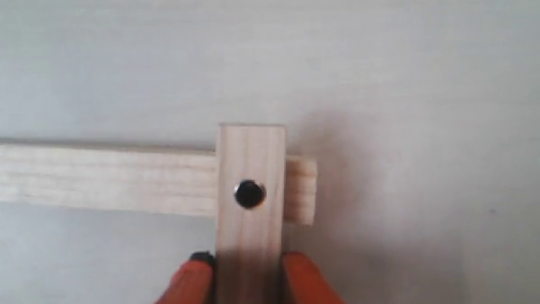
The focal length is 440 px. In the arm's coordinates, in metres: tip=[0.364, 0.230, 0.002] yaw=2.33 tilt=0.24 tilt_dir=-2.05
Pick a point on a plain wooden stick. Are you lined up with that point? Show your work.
Plain wooden stick: at (84, 177)
Going straight down, the gripper lands at: (252, 265)
Offset right in the image ~ -0.047 m
Offset up in the image ~ 0.027 m
Image right, in the arm's axes = (cos(yaw), sin(yaw)) = (cos(2.33), sin(2.33)) = (-0.688, 0.725)
Image up, in the arm's axes = (-sin(yaw), cos(yaw)) = (-0.725, -0.688)
Move = offset right * image right + offset up * image up = -0.047 * (-0.688, 0.725) + 0.027 * (-0.725, -0.688) = (0.013, -0.053) m
New position = tip + move = (0.364, 0.230) + (0.013, -0.053) = (0.377, 0.177) m
Length of the move = sqrt(0.013**2 + (-0.053)**2) = 0.055 m
Lined up (within 0.02 m)? 0.055 >= 0.02, so no
